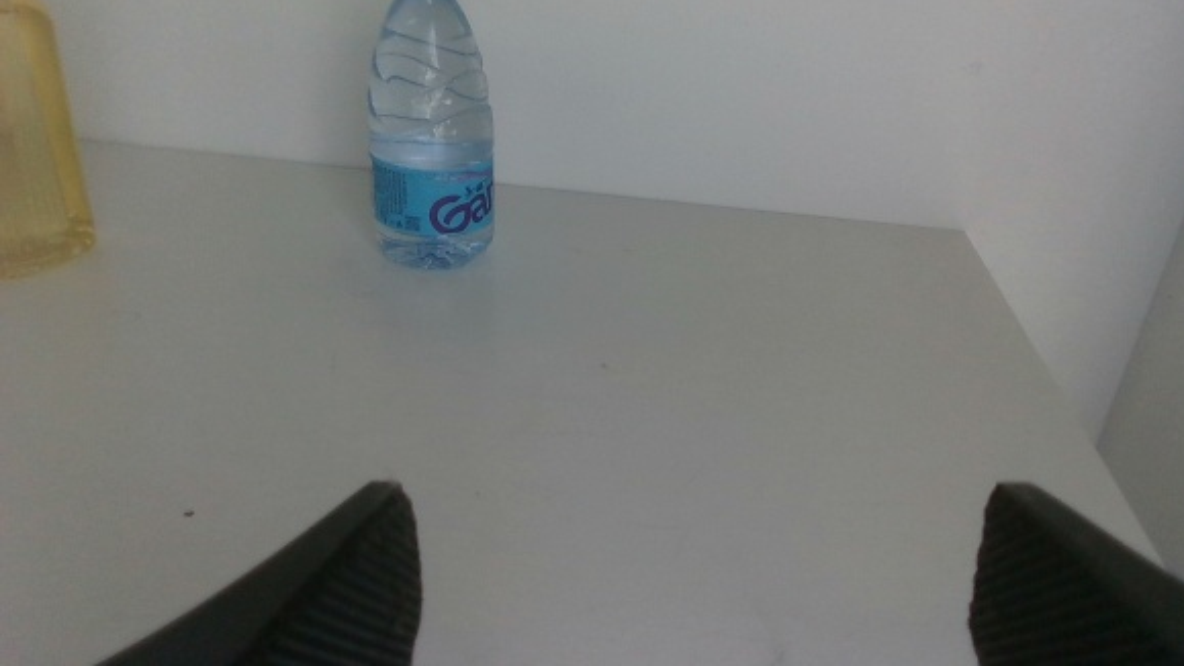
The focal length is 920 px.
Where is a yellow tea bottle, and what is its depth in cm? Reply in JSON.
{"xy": [48, 233], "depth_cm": 48.8}
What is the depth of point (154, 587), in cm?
29.7
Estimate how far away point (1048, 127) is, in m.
0.620
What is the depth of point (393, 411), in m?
0.396
